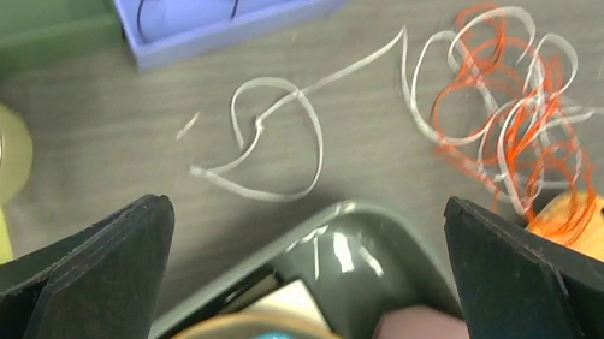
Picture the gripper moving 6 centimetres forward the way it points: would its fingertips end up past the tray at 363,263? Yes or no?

no

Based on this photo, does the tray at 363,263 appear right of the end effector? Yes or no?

yes

